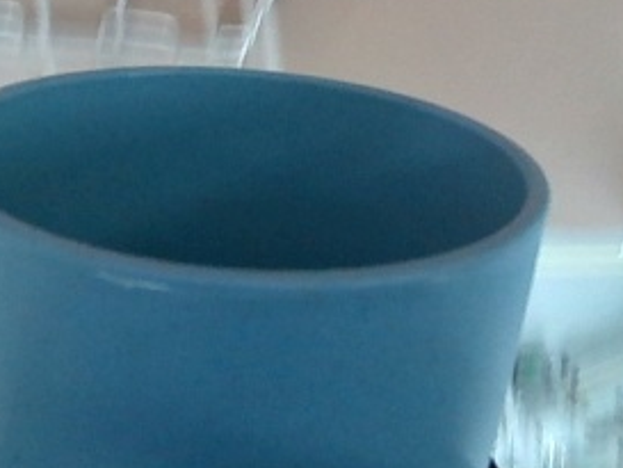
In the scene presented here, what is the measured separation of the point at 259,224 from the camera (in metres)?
0.156

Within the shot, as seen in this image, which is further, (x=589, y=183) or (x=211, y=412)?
(x=589, y=183)

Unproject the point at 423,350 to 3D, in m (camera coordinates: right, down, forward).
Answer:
(0.011, 0.012, 0.094)

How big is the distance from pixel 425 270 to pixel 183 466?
0.032 metres

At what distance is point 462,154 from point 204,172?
0.045 meters

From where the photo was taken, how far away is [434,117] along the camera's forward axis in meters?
0.135

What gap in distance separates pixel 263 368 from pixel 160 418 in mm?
12

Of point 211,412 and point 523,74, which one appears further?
point 523,74

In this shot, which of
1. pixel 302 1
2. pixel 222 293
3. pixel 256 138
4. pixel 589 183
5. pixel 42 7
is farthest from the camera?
pixel 589 183

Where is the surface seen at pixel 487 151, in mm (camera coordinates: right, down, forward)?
(25, -12, 127)

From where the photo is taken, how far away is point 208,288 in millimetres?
83

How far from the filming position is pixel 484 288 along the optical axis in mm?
96

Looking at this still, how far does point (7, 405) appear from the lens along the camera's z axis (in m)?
0.097

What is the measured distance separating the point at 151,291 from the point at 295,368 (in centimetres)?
1.6

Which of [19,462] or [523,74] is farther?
[523,74]

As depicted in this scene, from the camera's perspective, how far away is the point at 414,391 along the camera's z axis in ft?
0.314

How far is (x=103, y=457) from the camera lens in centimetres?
9.4

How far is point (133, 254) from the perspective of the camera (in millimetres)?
152

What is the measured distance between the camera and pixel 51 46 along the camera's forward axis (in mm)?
514

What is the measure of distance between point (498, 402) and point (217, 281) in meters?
0.048

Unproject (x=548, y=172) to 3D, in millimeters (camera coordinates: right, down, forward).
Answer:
(214, -57, 806)

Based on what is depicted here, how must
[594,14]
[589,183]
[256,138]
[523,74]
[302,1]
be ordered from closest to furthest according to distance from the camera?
[256,138] → [302,1] → [594,14] → [523,74] → [589,183]

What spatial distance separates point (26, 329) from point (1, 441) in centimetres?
1.8
